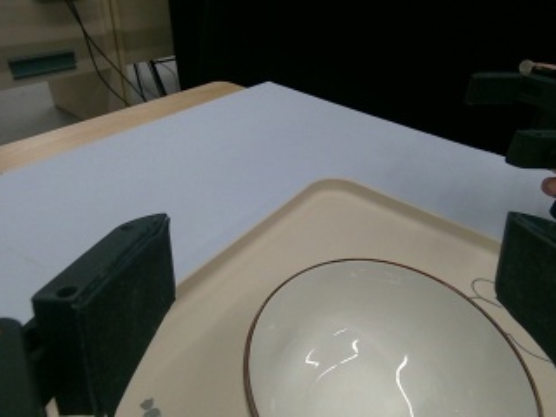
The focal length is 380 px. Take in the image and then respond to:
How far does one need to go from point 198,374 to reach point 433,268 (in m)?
0.186

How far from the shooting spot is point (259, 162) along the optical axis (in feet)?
1.314

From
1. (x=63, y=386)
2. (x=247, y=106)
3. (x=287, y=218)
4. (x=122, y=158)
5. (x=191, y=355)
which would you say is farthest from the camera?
(x=247, y=106)

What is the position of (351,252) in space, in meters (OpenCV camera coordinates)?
(0.058, 0.035, 0.293)

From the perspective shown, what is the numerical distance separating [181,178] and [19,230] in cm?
13.4

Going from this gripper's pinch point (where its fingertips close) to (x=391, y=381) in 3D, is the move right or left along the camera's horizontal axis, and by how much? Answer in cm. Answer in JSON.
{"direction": "right", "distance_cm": 4.5}

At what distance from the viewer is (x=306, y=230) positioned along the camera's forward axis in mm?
311

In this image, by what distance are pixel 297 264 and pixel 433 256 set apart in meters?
0.111

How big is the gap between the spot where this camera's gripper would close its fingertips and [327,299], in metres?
0.091

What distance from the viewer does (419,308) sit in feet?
0.620

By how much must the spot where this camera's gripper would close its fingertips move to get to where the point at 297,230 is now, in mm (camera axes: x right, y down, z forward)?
(2, 10, 197)

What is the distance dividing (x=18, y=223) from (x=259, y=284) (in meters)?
0.194

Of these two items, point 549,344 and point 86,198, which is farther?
point 86,198

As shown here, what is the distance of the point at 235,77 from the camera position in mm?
1291

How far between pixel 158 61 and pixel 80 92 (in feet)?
1.371

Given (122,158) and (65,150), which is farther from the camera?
(65,150)

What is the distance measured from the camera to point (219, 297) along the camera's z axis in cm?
24.8

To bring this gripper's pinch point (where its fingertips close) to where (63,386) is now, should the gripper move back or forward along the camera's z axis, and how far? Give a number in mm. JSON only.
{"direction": "back", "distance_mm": 51}

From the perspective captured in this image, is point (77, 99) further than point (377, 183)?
Yes

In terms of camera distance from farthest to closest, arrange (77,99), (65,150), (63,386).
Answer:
(77,99), (65,150), (63,386)

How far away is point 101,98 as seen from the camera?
1.575 metres

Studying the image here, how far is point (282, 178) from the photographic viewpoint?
14.89 inches

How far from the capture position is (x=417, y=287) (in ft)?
0.618

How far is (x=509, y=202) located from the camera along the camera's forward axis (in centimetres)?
36.7

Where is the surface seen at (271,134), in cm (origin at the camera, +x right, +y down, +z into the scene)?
(-0.7, -8.9, 45.7)

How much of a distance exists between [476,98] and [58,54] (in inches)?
54.96

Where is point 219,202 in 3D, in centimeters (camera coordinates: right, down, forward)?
(-5.1, -0.5, 33.6)
